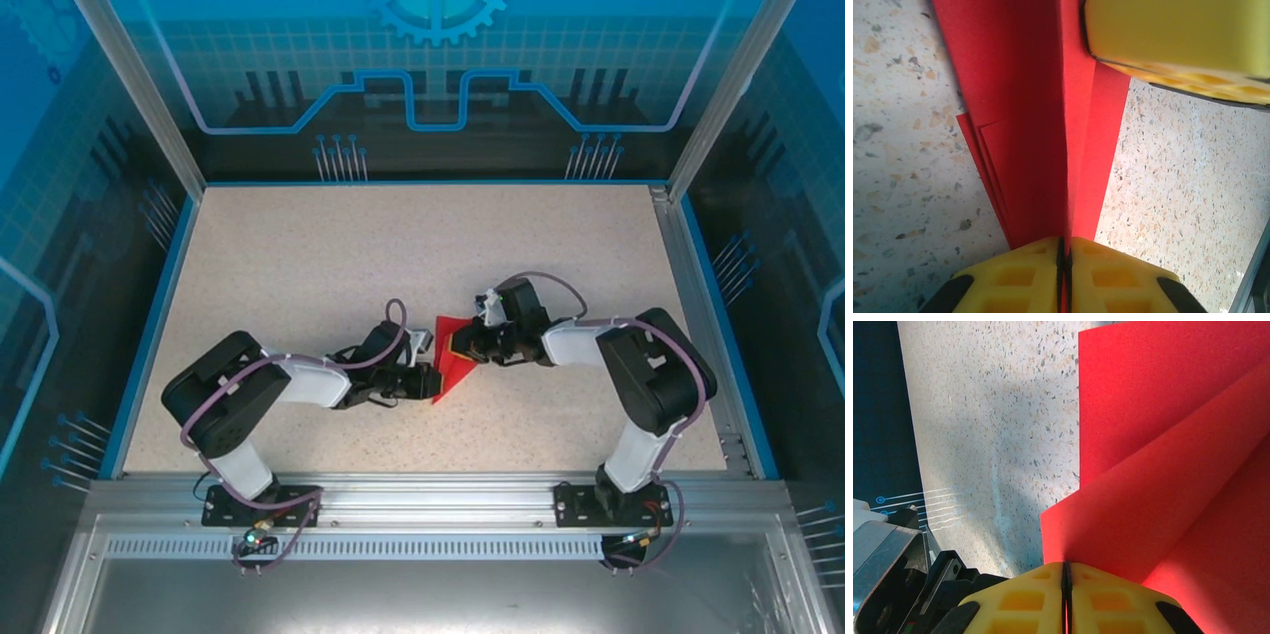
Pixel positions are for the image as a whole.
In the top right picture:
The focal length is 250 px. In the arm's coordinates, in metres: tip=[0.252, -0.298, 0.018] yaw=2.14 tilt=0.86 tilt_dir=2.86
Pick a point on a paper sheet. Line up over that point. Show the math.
Paper sheet: pixel (1029, 111)
Spot straight below the gripper: (1051, 244)
Offset right in the picture ≈ -0.015 m
Offset up in the picture ≈ 0.049 m
Picture right, in the arm's axes = (cos(yaw), sin(yaw)) = (cos(2.14), sin(2.14)) = (-0.539, 0.842)
Picture up, in the arm's axes = (-sin(yaw), cos(yaw)) = (-0.842, -0.539)
Move = offset right × picture right + offset up × picture up = -0.015 × (-0.539, 0.842) + 0.049 × (-0.842, -0.539) = (-0.033, -0.039) m
Goal = tip + move = (0.252, -0.298) + (-0.033, -0.039) = (0.219, -0.337) m
Distance to move = √((-0.033)² + (-0.039)²) = 0.051 m
Lined up already (within 0.02 m)? 0.051 ≥ 0.02, so no
